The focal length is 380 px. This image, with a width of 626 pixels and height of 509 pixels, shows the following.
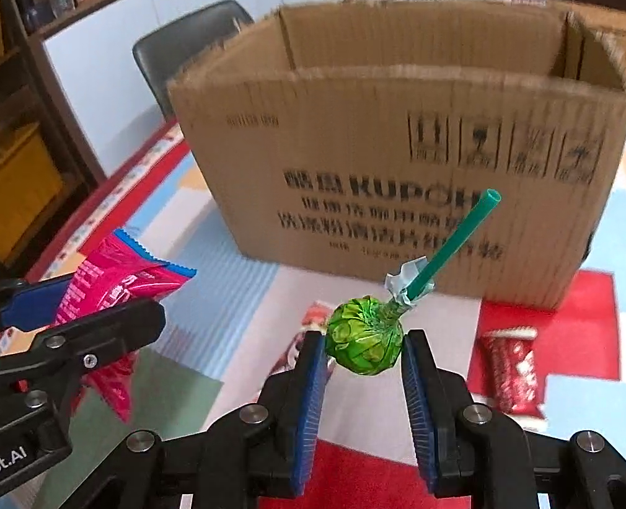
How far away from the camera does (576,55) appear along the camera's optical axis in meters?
0.17

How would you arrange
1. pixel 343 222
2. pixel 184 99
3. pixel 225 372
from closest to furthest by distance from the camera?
pixel 184 99
pixel 343 222
pixel 225 372

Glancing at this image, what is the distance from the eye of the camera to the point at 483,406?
2.90 inches

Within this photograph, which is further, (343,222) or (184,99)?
(343,222)

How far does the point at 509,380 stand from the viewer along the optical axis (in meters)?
0.17

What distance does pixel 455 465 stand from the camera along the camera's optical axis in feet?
0.21

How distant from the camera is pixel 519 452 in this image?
0.192 feet

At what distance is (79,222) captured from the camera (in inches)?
15.84

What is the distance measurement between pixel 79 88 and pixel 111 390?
100.4 cm

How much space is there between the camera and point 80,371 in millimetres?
101

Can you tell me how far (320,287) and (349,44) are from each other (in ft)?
0.62

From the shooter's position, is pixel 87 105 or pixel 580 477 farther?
pixel 87 105

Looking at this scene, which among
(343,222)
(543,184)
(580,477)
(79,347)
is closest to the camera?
(580,477)

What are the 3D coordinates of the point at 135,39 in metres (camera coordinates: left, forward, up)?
(0.548, 0.912, 0.614)

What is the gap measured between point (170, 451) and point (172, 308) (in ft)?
0.74

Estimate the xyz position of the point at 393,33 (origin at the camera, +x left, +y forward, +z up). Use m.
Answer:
(-0.056, 0.245, 0.164)

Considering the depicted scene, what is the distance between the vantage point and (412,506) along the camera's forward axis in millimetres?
156

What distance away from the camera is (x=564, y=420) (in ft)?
0.52

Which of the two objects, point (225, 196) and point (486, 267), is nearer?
point (486, 267)

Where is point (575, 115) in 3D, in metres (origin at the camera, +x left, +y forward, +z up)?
(-0.095, 0.109, 0.051)

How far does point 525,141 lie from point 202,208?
299 mm

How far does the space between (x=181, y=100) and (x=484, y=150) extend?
15.6cm

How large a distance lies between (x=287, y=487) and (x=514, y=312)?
19.6 centimetres
